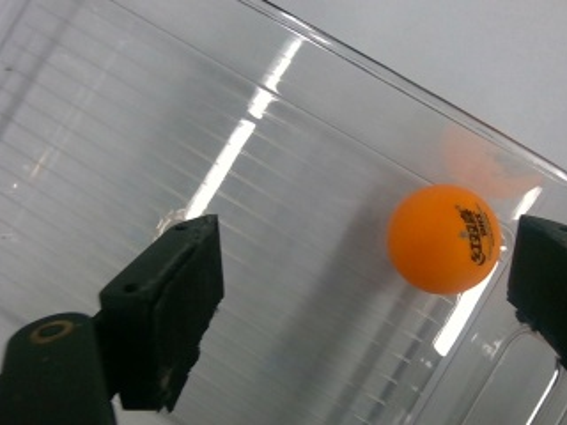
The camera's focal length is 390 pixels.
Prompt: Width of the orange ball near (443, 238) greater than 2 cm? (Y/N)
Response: Y

